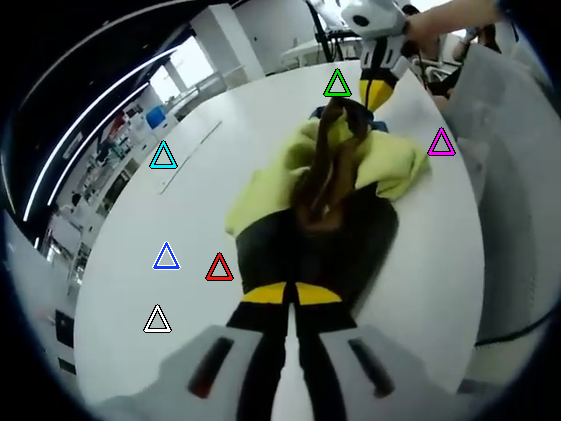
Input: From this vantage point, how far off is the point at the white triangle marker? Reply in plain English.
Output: Roughly 17.6 cm.
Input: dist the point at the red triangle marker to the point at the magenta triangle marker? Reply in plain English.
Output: I get 34.2 cm.
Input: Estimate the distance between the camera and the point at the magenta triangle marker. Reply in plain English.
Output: Maybe 18.6 cm.
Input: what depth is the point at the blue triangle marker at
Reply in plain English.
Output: 24.4 cm from the camera.
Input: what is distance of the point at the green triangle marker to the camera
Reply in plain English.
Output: I'd say 41.2 cm.
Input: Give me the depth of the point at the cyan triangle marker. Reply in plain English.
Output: Somewhere near 61.5 cm.
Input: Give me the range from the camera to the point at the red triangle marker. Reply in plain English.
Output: Roughly 19.7 cm from the viewpoint.
